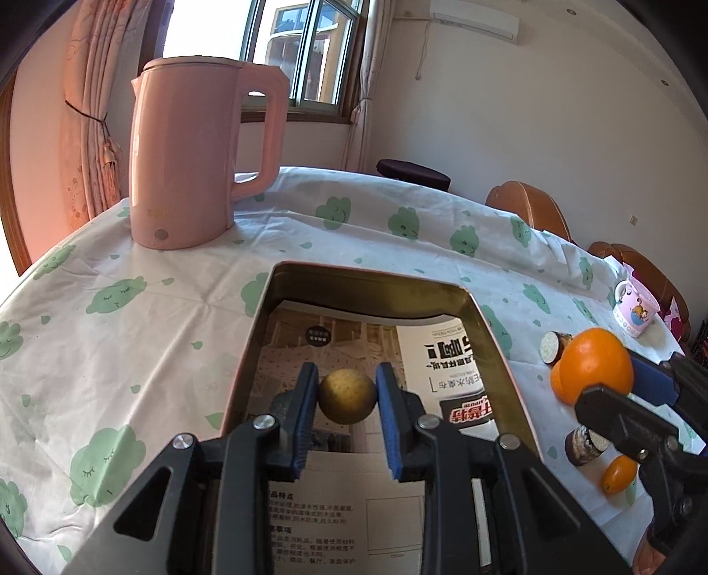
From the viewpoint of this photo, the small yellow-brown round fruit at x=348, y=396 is 107mm away.
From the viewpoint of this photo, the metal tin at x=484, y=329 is 165mm away.
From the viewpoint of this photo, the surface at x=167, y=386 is 137mm away.
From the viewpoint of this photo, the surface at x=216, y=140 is 221mm away.
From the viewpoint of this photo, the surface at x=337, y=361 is 181mm away.
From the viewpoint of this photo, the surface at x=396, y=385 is 102mm away.
